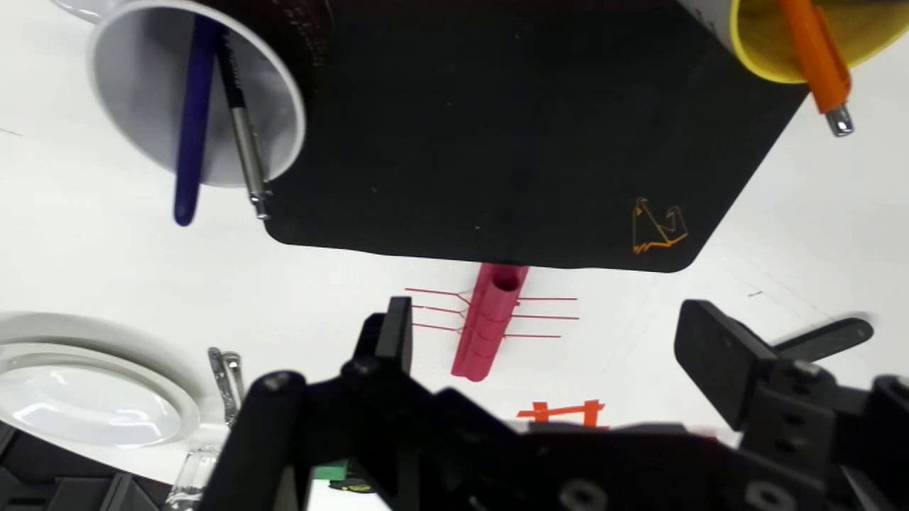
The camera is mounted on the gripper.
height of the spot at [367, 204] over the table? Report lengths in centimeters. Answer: 0.0 centimetres
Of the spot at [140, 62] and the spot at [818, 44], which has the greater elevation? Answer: the spot at [818, 44]
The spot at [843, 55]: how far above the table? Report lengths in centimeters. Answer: 8.9 centimetres
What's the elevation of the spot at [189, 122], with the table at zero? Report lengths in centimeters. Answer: 8.7 centimetres
